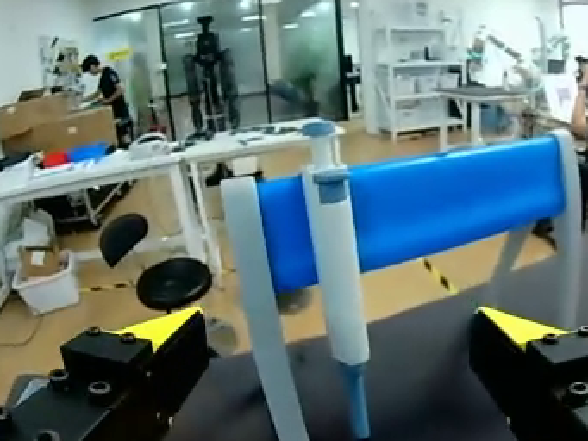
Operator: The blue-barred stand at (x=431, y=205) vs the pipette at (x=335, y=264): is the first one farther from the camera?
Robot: Yep.
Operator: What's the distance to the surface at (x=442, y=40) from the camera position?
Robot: 166.2 inches.
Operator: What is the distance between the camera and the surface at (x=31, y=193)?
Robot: 58.8 inches.
